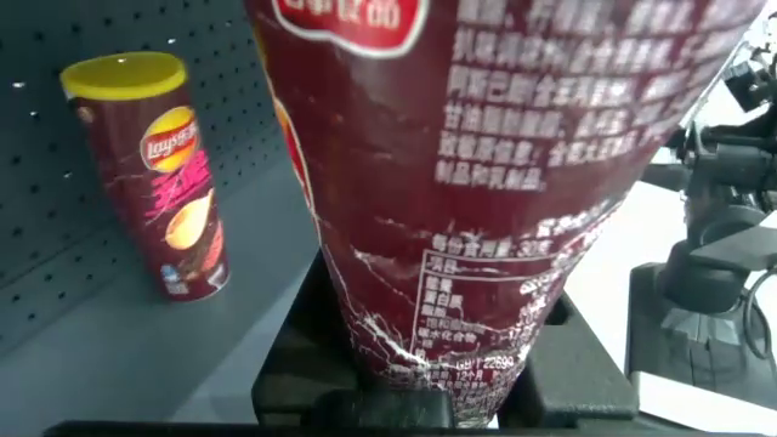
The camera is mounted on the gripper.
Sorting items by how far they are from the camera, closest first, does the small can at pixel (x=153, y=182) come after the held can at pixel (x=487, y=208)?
yes
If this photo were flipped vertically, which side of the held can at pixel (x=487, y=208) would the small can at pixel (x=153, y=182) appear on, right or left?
left
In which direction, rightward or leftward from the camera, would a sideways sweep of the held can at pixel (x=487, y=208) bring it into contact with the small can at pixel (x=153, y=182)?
leftward
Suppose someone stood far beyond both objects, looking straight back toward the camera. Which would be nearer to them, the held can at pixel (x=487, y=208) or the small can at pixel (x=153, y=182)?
the small can
